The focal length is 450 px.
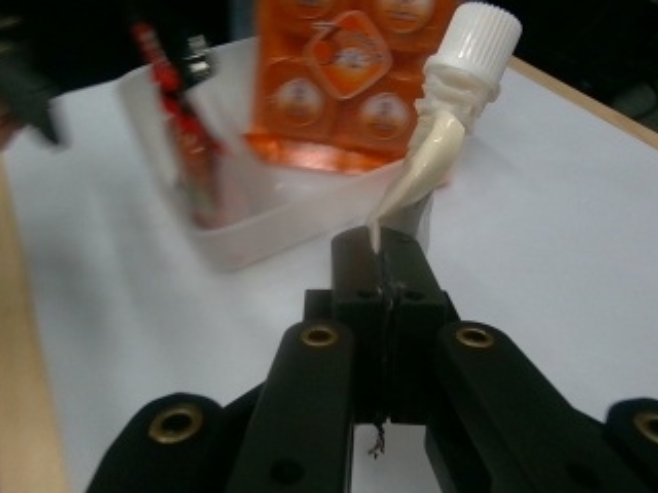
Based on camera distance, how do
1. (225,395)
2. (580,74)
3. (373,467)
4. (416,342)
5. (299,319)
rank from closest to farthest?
(416,342) < (373,467) < (225,395) < (299,319) < (580,74)

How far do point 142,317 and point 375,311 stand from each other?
24.8 cm

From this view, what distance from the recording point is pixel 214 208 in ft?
0.924

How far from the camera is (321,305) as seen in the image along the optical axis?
9.2 centimetres

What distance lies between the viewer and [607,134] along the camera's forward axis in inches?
16.00

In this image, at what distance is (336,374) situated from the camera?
0.208 ft

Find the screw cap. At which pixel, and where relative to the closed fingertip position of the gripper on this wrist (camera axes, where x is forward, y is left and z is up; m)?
[478,35], offset (-0.021, -0.023, 0.052)

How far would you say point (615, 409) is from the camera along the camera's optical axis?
0.059 meters

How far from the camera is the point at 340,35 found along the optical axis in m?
0.321

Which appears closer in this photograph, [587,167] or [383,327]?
[383,327]

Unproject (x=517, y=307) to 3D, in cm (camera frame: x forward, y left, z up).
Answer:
(28.9, -12.2, -3.9)

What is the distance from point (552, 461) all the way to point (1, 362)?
32.8 centimetres

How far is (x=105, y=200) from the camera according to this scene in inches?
14.26

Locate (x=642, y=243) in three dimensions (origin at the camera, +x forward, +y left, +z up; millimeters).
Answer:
(322, -227, 2)

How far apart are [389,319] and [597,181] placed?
0.361 metres

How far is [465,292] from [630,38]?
1.566 metres

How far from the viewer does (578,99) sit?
0.464 m

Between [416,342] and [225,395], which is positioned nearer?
[416,342]
